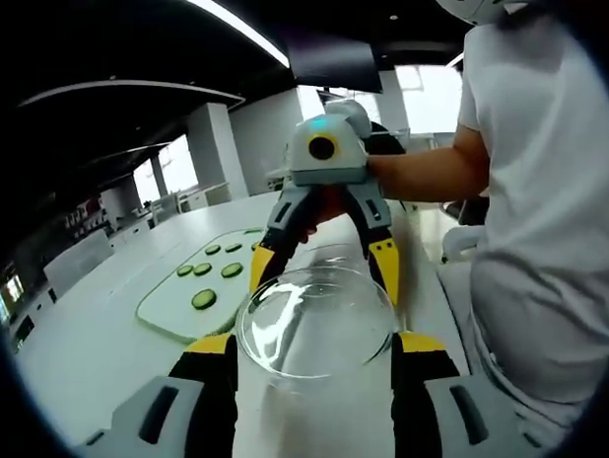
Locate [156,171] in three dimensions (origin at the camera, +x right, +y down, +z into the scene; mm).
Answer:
(-4594, -1794, 5073)

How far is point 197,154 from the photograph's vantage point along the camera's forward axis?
4172 mm

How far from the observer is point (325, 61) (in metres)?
0.737

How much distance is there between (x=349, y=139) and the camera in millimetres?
170

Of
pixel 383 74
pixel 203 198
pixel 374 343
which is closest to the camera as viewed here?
pixel 374 343

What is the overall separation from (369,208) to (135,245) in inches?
37.47

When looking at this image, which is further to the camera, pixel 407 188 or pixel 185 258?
pixel 185 258

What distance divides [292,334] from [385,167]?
241mm

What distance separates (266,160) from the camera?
4.871 m

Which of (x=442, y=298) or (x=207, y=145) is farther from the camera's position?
(x=207, y=145)

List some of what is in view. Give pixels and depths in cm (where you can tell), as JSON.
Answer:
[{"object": "pale green cutting board", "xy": [173, 311], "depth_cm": 20.9}, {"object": "white desk", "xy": [100, 329]}]

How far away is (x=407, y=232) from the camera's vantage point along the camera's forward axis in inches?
10.77

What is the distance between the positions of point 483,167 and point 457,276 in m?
0.192

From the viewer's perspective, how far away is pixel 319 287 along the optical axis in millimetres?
162

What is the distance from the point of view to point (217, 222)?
595 mm

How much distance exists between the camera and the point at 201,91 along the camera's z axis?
2.897 meters

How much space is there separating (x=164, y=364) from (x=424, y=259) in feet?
0.976

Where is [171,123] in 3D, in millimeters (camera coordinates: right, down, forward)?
(-3329, -2620, 3944)
